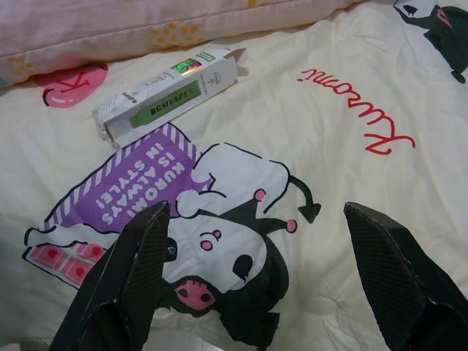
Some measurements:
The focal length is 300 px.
> How far apart, point to point, are the pillow at (47, 36) and the small white box at (137, 111)? Tell me briefly.
Estimated: 10.5 cm.
> Can I get the width of the small white box at (137, 111)? Tell me briefly.
4.0 cm or so.
> Check the length of the small white box at (137, 111). Tell me briefly.
Estimated 16.0 cm.
